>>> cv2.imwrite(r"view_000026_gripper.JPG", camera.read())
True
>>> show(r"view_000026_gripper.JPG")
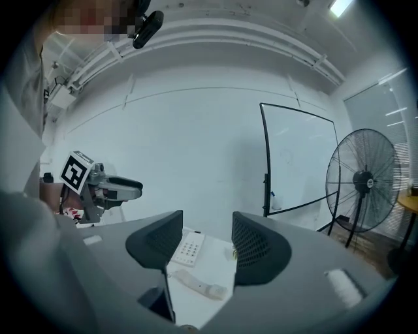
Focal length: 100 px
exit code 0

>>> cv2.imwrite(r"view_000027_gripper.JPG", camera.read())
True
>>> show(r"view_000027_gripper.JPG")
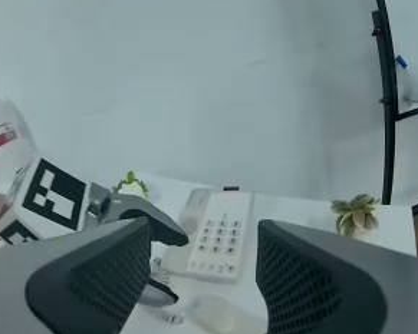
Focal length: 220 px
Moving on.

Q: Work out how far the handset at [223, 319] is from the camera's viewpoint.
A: I'd say 0.317 m.
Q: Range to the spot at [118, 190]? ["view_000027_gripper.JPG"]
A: Its depth is about 0.669 m.
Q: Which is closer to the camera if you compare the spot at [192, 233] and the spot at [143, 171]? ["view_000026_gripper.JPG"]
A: The spot at [192, 233].
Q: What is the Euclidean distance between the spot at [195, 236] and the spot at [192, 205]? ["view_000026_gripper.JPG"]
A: It comes to 0.478 m.
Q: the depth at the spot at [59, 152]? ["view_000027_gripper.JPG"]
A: Its depth is about 1.039 m.
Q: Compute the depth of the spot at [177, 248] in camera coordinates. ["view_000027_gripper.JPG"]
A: About 0.440 m.
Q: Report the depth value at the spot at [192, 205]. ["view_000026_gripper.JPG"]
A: Roughly 0.945 m from the viewpoint.
